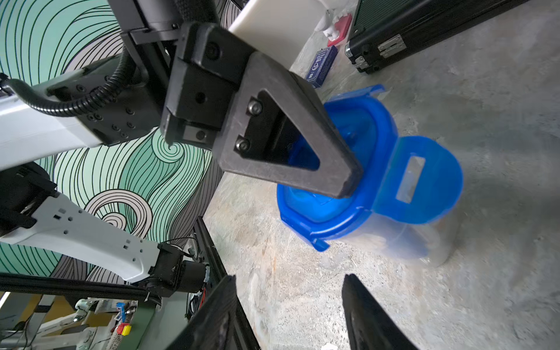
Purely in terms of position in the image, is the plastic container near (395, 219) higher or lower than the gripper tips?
higher
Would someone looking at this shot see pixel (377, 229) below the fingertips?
no
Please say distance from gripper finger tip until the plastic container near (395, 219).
around 0.057 meters
